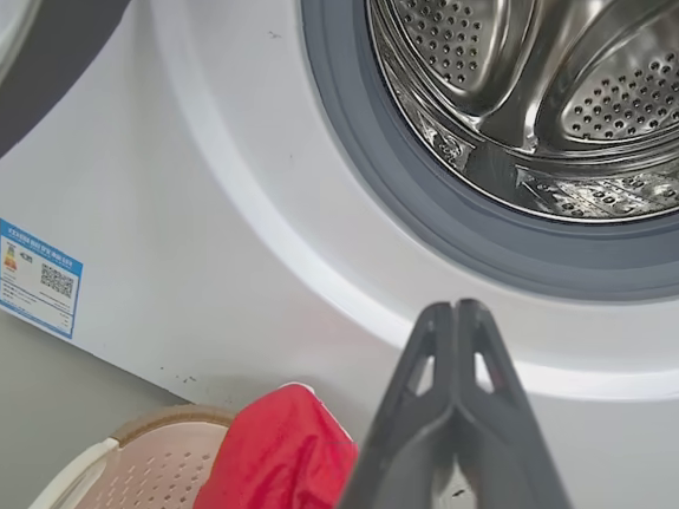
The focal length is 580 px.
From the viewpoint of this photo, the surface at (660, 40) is 607 mm away.
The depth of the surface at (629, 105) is 659 mm.
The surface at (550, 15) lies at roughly 635 mm from the camera.
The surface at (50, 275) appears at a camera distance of 522 mm.
